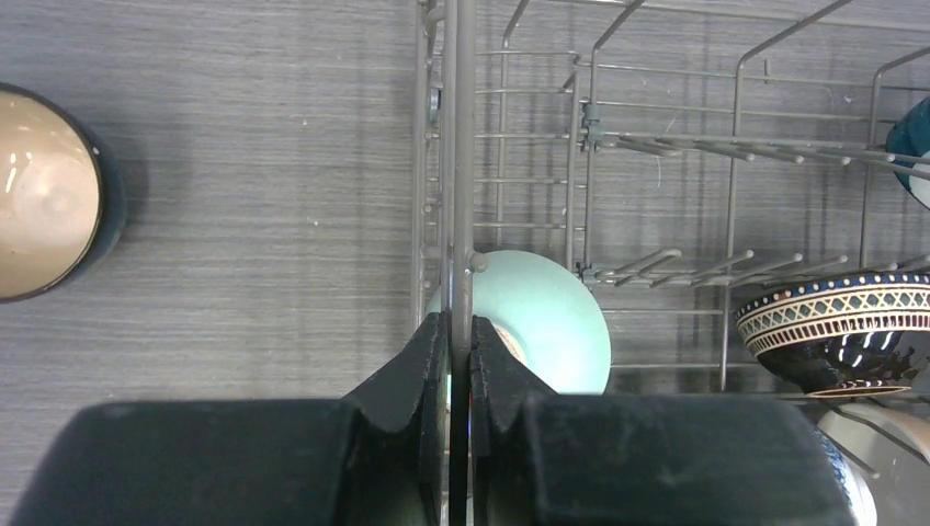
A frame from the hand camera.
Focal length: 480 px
Operator: Estimate the distance between the camera and the dark blue bowl near <111, 189>. (in mm) Number only.
Robot: 274
Operator: I want to know how far the pale green bowl near <534, 300> is from the camera. (in mm) Number only.
Robot: 246
Operator: Can you tell how far the dish rack near <582, 121> is from the camera? (in mm) Number only.
Robot: 358
Operator: Compute the real length of the pale green bowl near <534, 300>. (in mm) Number only.
Robot: 97
